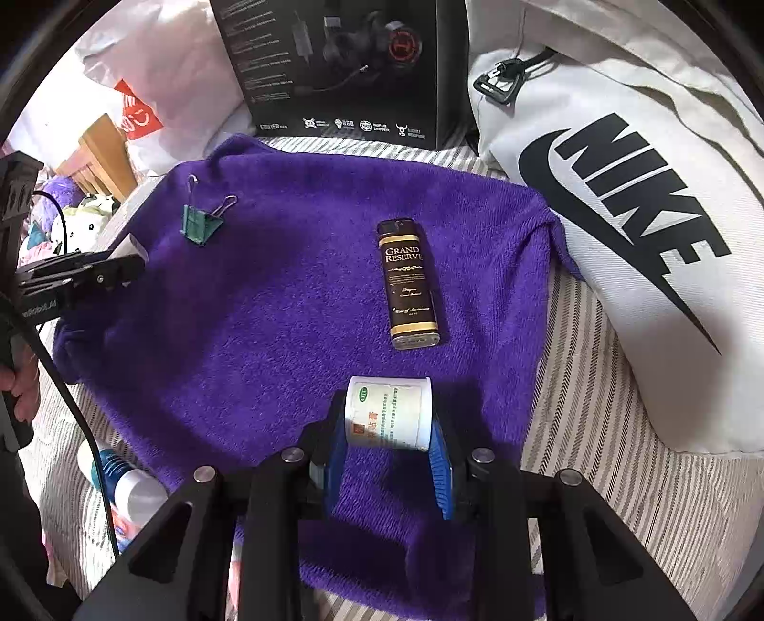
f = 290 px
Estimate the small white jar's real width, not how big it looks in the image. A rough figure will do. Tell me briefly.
Close to 32 mm.
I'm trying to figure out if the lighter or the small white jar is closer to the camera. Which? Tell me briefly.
That would be the small white jar.
